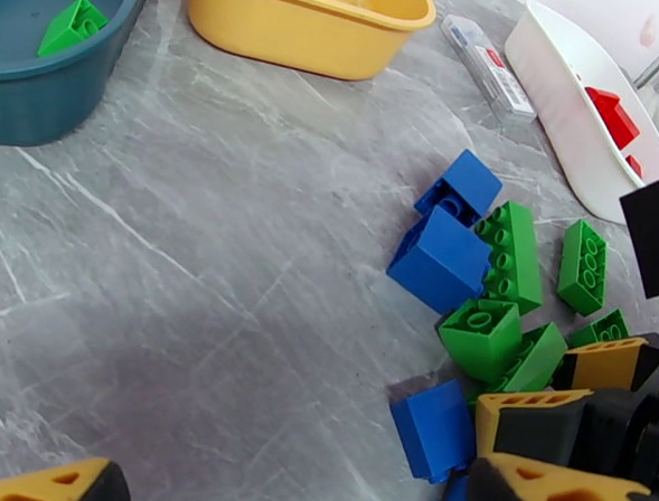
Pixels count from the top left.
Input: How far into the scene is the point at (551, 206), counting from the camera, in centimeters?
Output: I'd estimate 33.6 cm.
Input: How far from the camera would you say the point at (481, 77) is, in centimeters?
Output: Its depth is about 36.9 cm.
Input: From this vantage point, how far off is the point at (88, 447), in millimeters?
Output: Roughly 148 mm.
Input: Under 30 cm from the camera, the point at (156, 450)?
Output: Yep
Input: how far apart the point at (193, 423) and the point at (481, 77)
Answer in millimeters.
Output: It's about 346 mm.
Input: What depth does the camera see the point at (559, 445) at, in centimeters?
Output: I'd estimate 14.4 cm.
